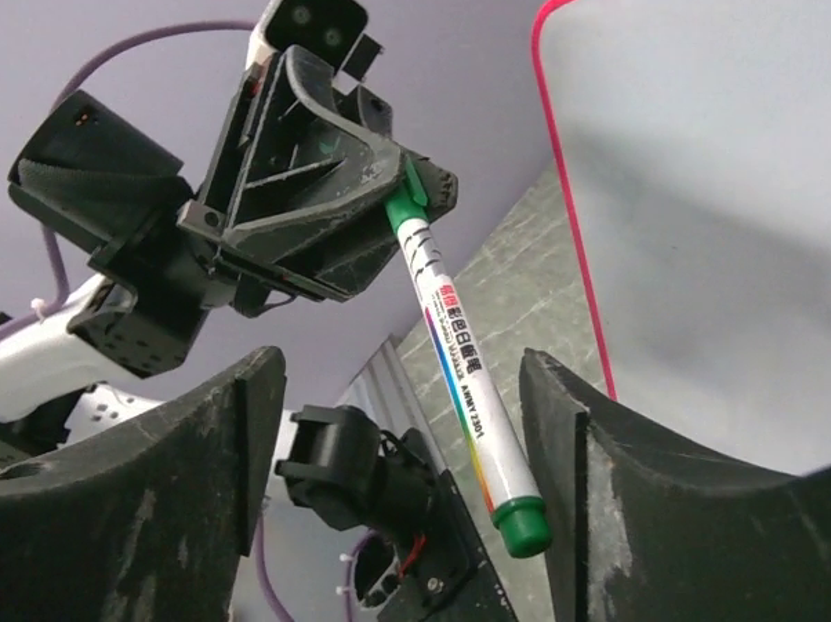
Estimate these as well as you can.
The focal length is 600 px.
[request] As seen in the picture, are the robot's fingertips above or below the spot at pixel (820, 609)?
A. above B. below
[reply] A.
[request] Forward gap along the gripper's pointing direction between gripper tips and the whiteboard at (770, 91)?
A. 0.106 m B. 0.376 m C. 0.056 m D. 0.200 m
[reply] A.
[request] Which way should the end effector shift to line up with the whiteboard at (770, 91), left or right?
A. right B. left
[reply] A.
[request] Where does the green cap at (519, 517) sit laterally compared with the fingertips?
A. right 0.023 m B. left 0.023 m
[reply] A.
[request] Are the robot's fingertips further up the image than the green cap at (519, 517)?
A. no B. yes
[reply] B.
